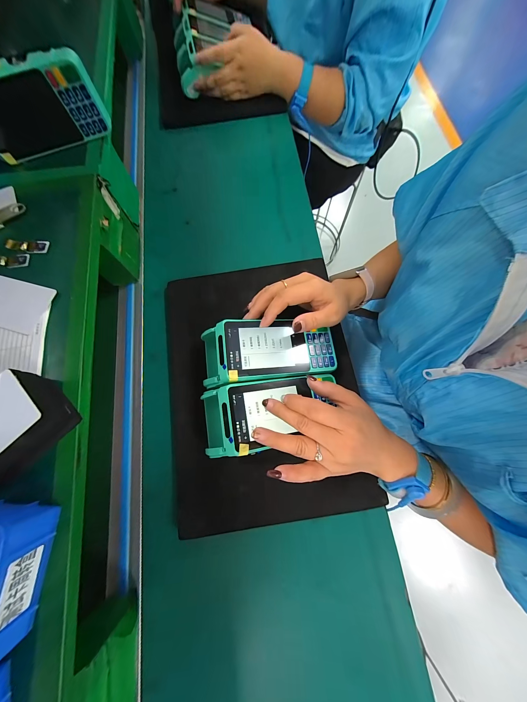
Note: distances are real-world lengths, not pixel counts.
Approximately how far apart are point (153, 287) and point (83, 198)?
0.430 ft

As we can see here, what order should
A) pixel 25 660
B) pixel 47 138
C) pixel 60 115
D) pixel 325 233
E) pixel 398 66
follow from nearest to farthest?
pixel 25 660 < pixel 60 115 < pixel 47 138 < pixel 398 66 < pixel 325 233

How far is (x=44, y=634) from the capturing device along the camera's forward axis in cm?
19.5

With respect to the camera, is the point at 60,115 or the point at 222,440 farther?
the point at 60,115

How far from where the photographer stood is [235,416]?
0.829 feet

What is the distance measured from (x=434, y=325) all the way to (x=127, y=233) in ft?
1.45

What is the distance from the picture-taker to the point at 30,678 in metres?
0.18

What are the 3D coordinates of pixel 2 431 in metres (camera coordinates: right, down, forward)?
(-0.198, 0.061, 0.175)

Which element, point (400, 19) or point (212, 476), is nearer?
point (212, 476)

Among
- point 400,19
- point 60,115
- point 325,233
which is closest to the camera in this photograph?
point 60,115

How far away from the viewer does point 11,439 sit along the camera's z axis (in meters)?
0.17

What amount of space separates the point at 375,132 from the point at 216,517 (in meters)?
0.87

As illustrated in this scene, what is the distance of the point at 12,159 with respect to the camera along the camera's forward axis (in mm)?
301

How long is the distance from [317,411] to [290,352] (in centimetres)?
9.1

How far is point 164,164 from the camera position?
43.8 centimetres

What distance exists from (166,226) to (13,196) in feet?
0.62

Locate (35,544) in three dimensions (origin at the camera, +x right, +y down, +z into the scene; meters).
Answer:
(-0.171, 0.145, 0.173)

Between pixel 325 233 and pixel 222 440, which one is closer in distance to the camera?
pixel 222 440

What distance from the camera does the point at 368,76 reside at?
0.43 m

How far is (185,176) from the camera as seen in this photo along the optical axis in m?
0.44

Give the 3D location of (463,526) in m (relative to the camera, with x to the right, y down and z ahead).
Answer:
(0.237, 0.209, 0.274)

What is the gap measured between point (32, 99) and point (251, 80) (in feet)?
1.20

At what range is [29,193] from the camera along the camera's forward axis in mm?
291
